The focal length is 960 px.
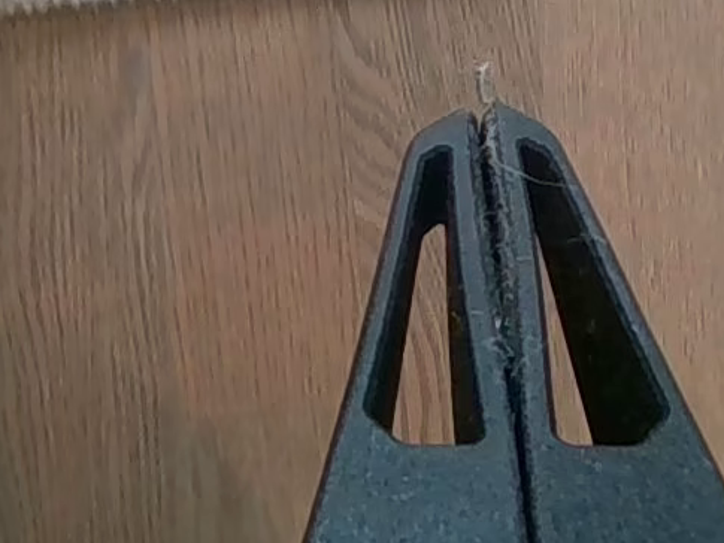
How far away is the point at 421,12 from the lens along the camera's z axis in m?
0.594

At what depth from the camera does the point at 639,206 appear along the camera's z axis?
587mm

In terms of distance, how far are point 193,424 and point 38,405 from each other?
10.2cm

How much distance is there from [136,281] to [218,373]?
79mm

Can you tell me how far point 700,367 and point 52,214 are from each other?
0.419m

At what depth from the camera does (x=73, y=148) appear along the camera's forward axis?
0.621m

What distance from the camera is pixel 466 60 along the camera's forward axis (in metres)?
0.593

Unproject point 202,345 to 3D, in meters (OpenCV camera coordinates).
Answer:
(-0.101, 0.046, 0.621)

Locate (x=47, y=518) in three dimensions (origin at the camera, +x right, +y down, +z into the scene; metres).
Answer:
(-0.200, 0.156, 0.637)

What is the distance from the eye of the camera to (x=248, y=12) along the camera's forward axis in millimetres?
604

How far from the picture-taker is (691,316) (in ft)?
1.924

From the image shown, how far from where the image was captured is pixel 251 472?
622 millimetres

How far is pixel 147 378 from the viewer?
626mm

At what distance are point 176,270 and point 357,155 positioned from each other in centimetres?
13.6

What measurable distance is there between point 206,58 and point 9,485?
30.1 centimetres

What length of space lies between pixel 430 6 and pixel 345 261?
170mm

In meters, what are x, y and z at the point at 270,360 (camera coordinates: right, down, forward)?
(-0.057, 0.055, 0.617)

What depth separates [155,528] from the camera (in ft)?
2.066
